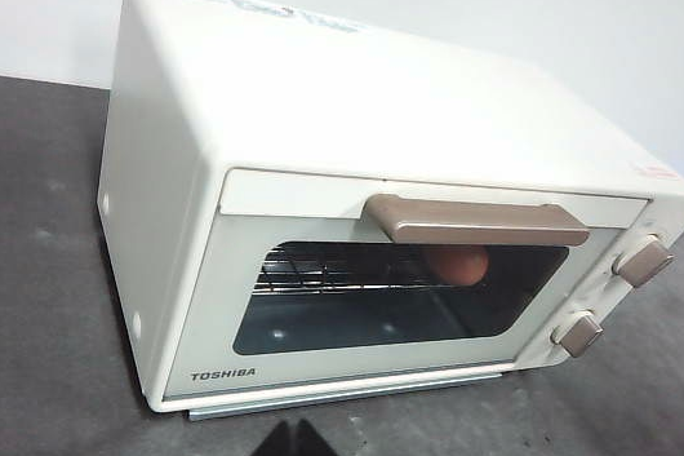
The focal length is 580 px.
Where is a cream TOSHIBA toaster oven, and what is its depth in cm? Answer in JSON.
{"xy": [350, 209], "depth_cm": 28.5}
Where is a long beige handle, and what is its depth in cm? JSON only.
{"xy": [438, 222], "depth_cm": 27.6}
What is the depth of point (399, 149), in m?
0.29
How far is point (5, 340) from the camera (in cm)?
38.7
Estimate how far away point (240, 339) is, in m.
0.33
